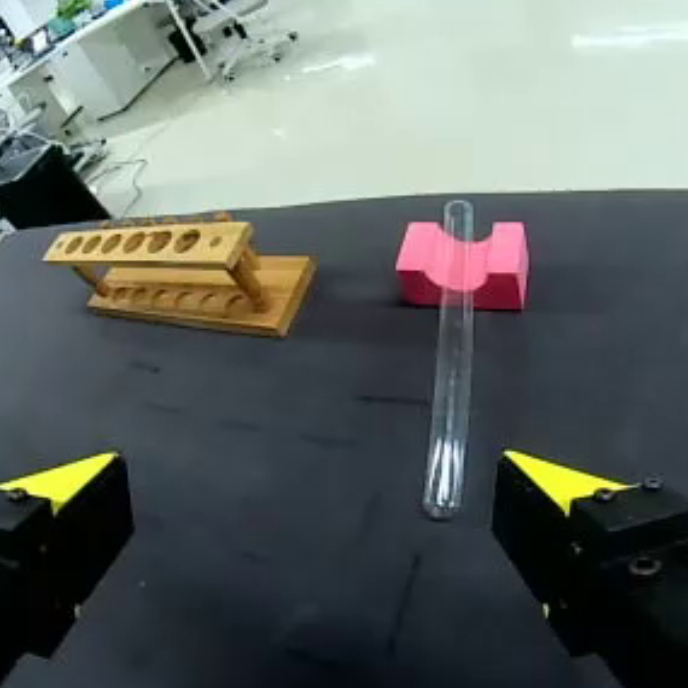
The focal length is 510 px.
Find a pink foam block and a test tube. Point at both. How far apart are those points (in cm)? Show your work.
Pink foam block: at (493, 273), depth ≈ 29.5 cm
Test tube: at (457, 310), depth ≈ 31.2 cm
Offset across the image ≈ 2.9 cm
Depth offset = 31.2 - 29.5 = 1.7 cm
Total distance = sqrt(offset across the image^2 + depth offset^2) = sqrt(2.9^2 + 1.7^2) = 3.4 cm
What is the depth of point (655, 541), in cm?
6.2
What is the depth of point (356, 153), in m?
1.963
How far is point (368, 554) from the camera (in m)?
0.245
